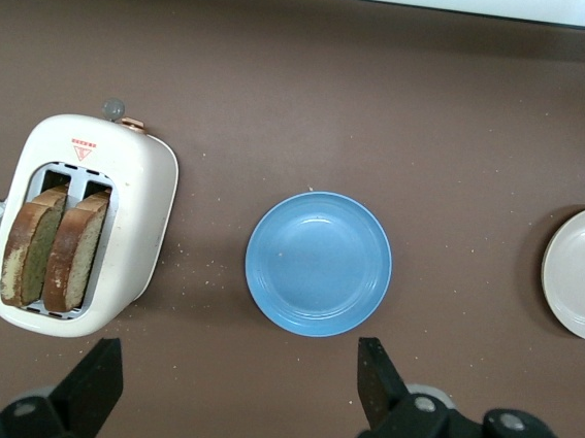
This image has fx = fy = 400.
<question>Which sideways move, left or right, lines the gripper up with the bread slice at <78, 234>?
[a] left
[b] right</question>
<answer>a</answer>
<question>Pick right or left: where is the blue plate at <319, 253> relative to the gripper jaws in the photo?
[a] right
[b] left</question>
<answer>a</answer>
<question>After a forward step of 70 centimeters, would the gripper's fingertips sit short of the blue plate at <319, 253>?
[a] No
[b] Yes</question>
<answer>a</answer>
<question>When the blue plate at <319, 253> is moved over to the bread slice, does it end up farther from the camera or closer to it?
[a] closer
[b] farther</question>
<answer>a</answer>
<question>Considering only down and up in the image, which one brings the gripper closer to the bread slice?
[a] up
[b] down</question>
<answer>a</answer>
